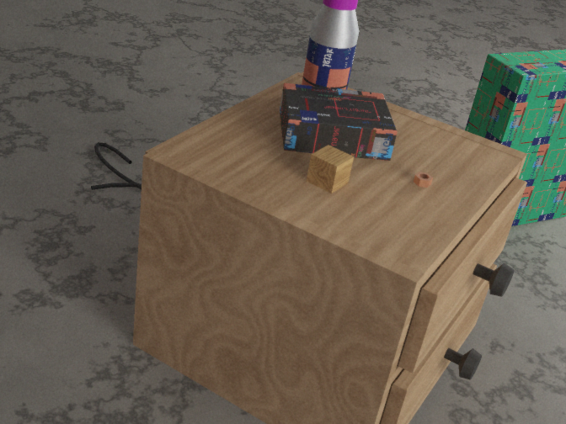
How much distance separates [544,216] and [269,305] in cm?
54.1

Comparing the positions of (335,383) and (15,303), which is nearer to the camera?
(335,383)

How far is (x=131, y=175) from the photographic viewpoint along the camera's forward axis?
975mm

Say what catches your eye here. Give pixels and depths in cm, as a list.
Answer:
- nut (423, 179): 63.8 cm
- cube (329, 168): 60.4 cm
- box (336, 121): 65.4 cm

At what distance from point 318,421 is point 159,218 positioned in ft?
0.68

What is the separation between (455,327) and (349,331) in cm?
14.6

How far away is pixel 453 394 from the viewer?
73.4 cm

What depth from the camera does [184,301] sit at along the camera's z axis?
2.175 feet

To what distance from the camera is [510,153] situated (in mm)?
716

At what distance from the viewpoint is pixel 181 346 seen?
2.261ft

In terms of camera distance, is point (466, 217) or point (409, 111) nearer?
point (466, 217)

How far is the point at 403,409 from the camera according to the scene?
621mm

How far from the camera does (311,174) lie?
61.7 cm

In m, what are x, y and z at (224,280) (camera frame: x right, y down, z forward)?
(-0.047, 0.055, 0.627)

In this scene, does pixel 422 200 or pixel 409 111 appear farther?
pixel 409 111

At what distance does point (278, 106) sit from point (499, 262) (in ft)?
1.18

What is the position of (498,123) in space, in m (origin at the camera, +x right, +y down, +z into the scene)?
(0.246, -0.102, 0.906)

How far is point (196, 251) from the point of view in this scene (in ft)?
2.07
